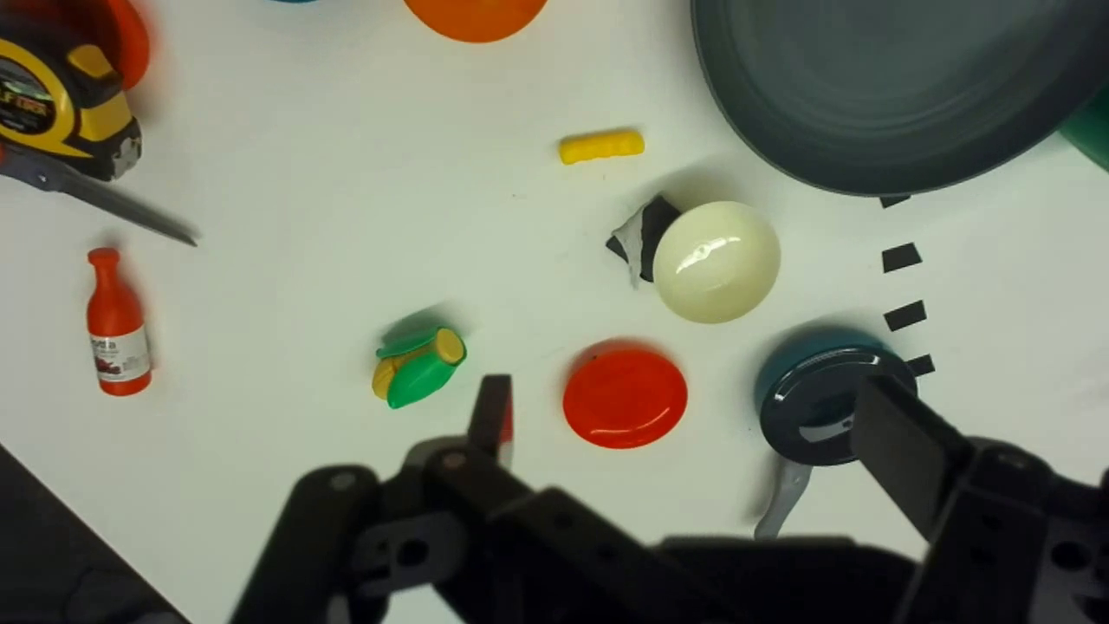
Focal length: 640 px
When you look at this photo, can you tell me which of the two, the cream bowl @ (716, 263) or the red dish @ (625, 395), is positioned farther away from the camera that took it?
[A] the red dish [B] the cream bowl
-> [A] the red dish
I'm curious how wide the red dish @ (625, 395) is.
[A] 4 inches [B] 11 inches [C] 6 inches
-> [A] 4 inches
What is the direct line distance between the cream bowl @ (716, 263) and the lidded pan @ (822, 399)?
[A] 6 inches [B] 12 inches [C] 3 inches [D] 26 inches
-> [A] 6 inches
